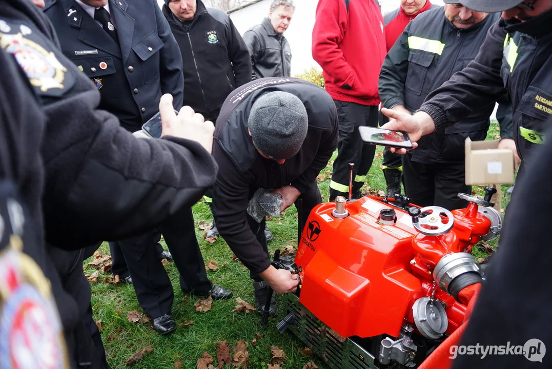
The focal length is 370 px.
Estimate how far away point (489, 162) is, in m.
1.649
